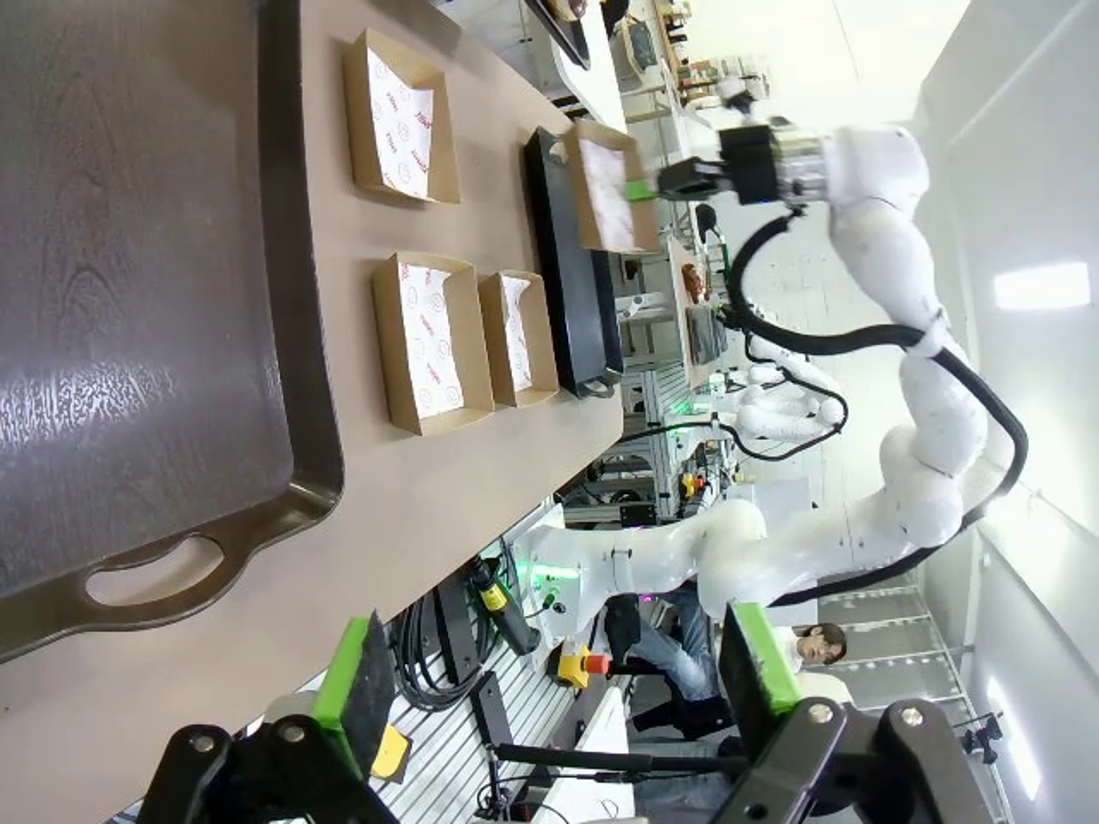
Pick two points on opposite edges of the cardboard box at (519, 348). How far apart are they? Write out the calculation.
Physical size ≈ 15.5 cm
Edge pixels: (508, 269), (528, 404)
Size in pixels = √((528 - 508)² + (404 - 269)²) = 136 px
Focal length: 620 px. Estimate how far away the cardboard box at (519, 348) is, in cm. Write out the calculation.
Depth = focal length × physical size / size in pixels = 620 × 15.5 / 136 = 70.7 cm
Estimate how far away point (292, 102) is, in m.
0.346
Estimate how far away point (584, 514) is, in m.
2.658
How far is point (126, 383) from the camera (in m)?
0.256
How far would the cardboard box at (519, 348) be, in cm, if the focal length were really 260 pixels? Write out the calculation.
Depth = focal length × physical size / size in pixels = 260 × 15.5 / 136 = 29.6 cm
